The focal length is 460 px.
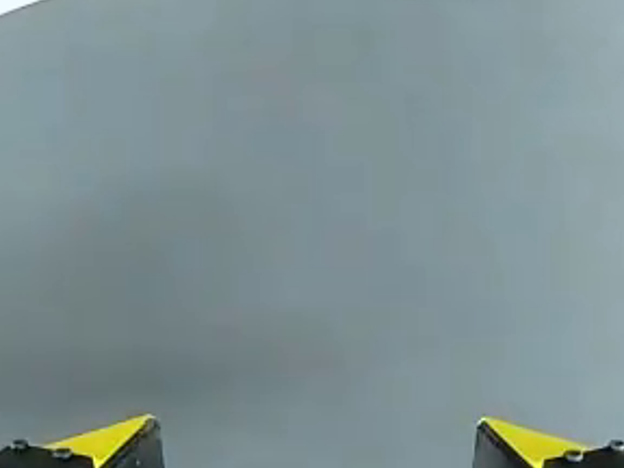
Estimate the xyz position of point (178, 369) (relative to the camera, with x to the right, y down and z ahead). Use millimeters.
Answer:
(-79, 79, 254)

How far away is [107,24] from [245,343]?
9.37 inches

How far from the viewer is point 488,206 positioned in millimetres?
287

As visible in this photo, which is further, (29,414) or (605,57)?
(605,57)

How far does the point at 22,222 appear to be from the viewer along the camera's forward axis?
25.5 centimetres

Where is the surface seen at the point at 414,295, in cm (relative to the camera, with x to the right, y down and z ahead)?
(6.3, 3.7, 27.4)

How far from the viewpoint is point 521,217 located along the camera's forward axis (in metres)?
0.289

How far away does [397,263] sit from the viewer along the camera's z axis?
27.6 cm

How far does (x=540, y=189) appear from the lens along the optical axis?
29.4 centimetres

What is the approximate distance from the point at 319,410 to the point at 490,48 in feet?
0.919

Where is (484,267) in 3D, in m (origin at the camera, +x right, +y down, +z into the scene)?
(0.111, 0.021, 0.282)

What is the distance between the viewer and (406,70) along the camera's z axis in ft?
0.964

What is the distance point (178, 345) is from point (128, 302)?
0.040 m

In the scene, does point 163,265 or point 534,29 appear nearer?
point 163,265

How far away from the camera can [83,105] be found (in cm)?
26.9

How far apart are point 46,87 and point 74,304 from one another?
5.92 inches

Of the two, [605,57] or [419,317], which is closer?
[419,317]

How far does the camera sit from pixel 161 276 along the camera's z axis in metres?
0.261

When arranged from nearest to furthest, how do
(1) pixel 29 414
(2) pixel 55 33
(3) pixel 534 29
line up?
(1) pixel 29 414, (2) pixel 55 33, (3) pixel 534 29

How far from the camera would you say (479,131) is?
0.294m

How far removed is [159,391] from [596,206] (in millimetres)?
330

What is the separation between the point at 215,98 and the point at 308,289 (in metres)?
0.133

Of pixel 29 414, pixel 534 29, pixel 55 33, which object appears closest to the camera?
pixel 29 414
